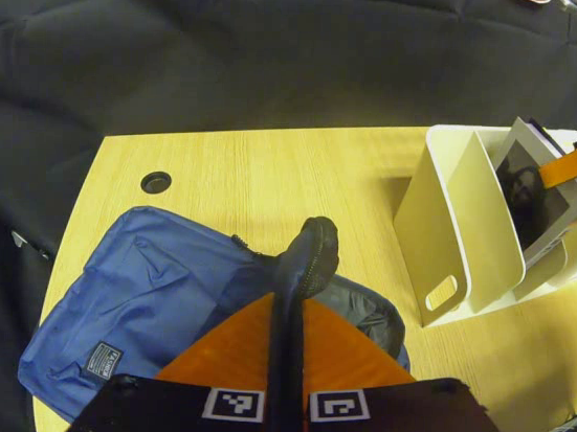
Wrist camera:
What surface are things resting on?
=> They are on a light, wood-grained tabletop.
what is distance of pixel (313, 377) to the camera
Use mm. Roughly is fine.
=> 91 millimeters
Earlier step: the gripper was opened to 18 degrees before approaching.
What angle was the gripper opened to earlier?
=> 18 degrees
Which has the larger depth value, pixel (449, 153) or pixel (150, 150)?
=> Pixel (150, 150)
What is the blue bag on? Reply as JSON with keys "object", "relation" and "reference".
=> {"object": "blue bag", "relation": "on", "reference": "wooden table"}
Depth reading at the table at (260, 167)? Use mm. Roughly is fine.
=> 589 millimeters
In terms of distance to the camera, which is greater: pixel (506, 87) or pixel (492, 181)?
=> Pixel (506, 87)
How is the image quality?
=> The image is fairly clear but a little soft and grainy, with dark areas around the edges.
